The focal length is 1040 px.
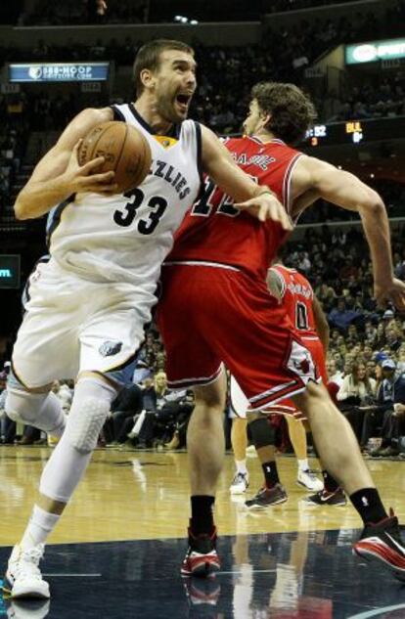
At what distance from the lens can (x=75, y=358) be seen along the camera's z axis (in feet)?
11.8

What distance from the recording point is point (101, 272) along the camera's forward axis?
351 cm

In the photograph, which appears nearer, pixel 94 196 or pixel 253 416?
pixel 94 196

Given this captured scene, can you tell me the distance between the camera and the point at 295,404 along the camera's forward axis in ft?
12.8

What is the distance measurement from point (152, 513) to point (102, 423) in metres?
2.81

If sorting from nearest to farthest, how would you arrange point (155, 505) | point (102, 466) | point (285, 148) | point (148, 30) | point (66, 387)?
point (285, 148) → point (155, 505) → point (102, 466) → point (66, 387) → point (148, 30)

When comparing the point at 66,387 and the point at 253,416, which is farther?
the point at 66,387

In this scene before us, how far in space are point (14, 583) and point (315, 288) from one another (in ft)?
54.7

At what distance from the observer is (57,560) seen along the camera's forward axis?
3.95 meters

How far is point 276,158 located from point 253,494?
3.94m

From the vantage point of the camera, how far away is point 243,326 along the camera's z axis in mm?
3799

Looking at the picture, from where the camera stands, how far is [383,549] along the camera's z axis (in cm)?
348

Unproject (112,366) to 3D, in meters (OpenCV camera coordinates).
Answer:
(-0.29, 0.18, 3.37)

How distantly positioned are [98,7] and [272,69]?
7216mm

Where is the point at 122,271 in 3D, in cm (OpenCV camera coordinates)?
(-27, -13, 354)

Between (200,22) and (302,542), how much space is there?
95.2ft

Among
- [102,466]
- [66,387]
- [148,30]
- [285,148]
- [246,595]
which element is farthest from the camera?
[148,30]

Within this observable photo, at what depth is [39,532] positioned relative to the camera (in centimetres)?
331

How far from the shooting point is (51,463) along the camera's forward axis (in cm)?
334

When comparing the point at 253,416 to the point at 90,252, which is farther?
the point at 253,416

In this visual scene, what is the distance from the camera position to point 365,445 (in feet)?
39.8

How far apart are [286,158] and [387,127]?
19700mm

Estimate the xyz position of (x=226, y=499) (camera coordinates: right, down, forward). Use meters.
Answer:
(0.16, 1.27, 6.99)
